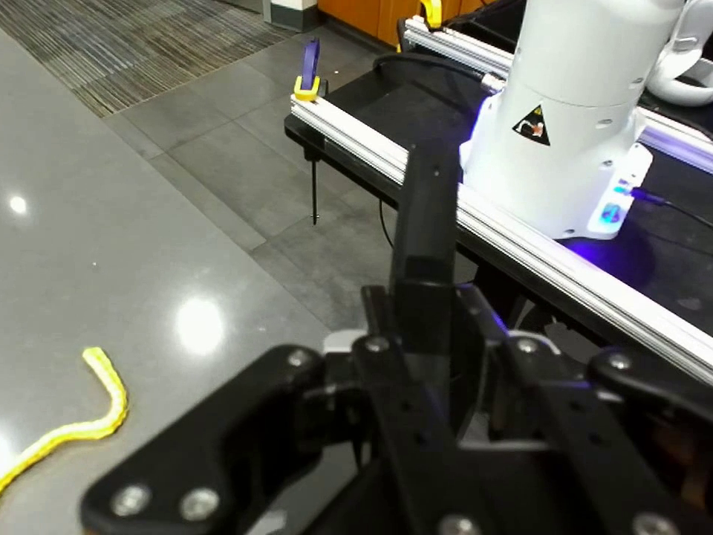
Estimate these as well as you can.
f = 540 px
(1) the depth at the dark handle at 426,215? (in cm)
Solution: 16 centimeters.
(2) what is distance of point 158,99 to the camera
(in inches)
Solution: 89 inches.
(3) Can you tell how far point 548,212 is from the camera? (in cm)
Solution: 54 centimeters.
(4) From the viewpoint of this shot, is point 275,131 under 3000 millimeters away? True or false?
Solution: True.
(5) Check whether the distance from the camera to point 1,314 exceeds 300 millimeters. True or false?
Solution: True.
